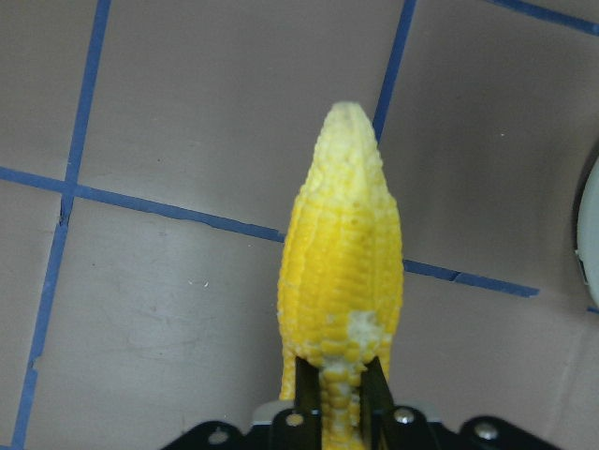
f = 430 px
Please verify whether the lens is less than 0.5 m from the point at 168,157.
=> yes
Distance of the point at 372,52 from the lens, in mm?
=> Seen from the camera, the point at 372,52 lies at a depth of 366 mm.
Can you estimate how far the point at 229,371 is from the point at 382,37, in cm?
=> The actual distance between the point at 382,37 and the point at 229,371 is close to 31.8 cm.
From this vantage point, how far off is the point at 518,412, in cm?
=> The distance from the camera to the point at 518,412 is 41.4 cm.
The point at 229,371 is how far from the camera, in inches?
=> Relative to the camera, the point at 229,371 sits at a depth of 15.3 in.
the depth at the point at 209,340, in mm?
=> The estimated depth of the point at 209,340 from the camera is 383 mm.
